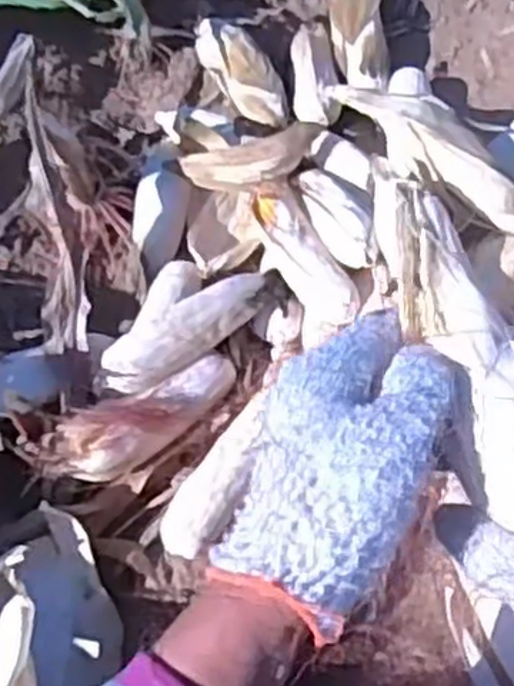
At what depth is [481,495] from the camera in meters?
0.35

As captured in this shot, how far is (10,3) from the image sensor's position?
109.2 centimetres

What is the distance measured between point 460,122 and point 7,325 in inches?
20.90

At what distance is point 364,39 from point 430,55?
12.3 centimetres

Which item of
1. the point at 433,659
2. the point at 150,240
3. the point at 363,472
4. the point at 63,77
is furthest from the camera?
the point at 63,77

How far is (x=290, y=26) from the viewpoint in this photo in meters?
1.19

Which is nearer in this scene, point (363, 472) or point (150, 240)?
point (363, 472)

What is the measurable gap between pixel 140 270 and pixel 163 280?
6.9cm

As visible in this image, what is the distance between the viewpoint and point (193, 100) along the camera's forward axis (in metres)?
1.14

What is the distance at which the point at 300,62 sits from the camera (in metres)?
1.08

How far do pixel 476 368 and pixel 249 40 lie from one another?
0.85 meters

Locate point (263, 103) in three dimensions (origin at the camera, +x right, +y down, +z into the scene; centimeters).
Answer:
(0.8, -28.3, 105.0)

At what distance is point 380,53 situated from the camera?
1069 mm

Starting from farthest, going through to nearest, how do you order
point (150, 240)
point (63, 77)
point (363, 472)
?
point (63, 77), point (150, 240), point (363, 472)

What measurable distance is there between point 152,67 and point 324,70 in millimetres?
241

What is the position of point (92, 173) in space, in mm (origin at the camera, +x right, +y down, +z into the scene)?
(-180, -188, 1003)

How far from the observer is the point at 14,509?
2.802 ft

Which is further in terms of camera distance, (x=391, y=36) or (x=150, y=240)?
(x=391, y=36)

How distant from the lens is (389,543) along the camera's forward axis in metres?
0.31

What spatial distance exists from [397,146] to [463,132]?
77mm

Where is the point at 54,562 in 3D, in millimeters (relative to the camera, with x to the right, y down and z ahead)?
(-175, 192, 822)

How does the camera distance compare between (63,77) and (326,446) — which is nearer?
(326,446)

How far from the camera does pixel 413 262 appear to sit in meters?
0.34
